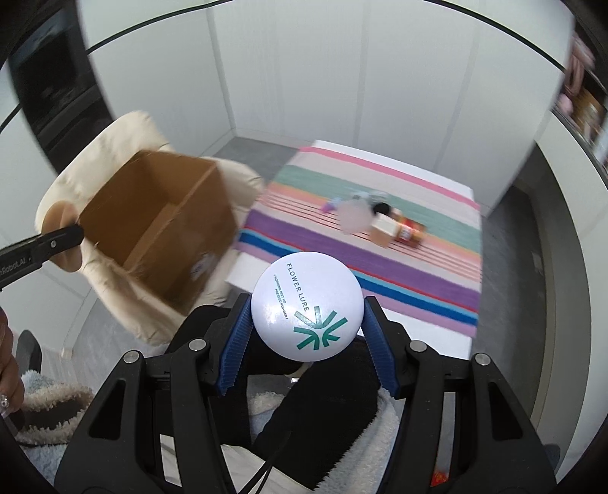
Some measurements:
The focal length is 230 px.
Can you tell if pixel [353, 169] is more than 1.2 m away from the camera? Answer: No.
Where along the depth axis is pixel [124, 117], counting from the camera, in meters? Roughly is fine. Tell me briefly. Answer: Pixel [124, 117] is at a depth of 0.51 m.
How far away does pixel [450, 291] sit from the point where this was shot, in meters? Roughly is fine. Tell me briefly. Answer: Looking through the camera, pixel [450, 291] is about 0.46 m away.
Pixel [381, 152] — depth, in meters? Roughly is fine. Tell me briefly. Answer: The z-distance from the camera to pixel [381, 152] is 1.24 m.
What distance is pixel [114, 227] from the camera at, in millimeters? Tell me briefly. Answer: From the lens, pixel [114, 227] is about 481 mm away.
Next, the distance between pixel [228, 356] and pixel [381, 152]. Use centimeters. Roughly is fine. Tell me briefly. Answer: The distance from pixel [228, 356] to pixel [381, 152] is 139 cm.
